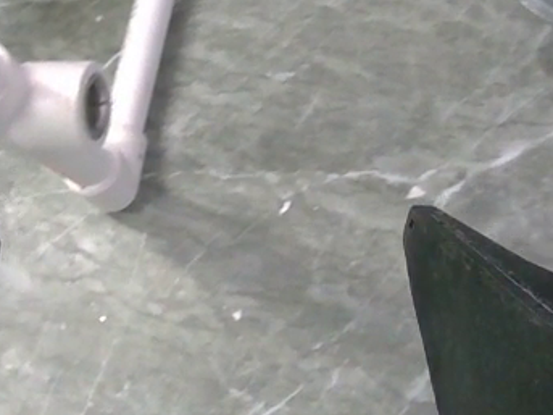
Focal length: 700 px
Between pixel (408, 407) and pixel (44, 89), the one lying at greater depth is pixel (408, 407).
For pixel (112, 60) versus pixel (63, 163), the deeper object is pixel (112, 60).
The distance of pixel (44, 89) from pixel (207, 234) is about 16.8 centimetres.
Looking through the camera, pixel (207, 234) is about 41.6 centimetres away.
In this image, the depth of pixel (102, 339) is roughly 40.7 centimetres.
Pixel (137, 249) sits 41.9 centimetres from the camera.
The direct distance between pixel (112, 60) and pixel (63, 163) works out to 14.4 centimetres.
